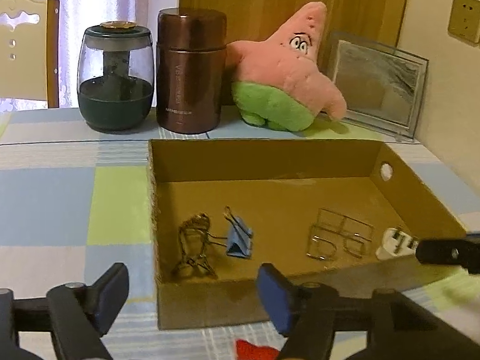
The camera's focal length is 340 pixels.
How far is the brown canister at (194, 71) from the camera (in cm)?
53.0
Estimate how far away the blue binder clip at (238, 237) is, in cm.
35.7
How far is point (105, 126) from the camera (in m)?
0.517
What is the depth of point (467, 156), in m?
0.486
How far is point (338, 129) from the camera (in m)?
0.603
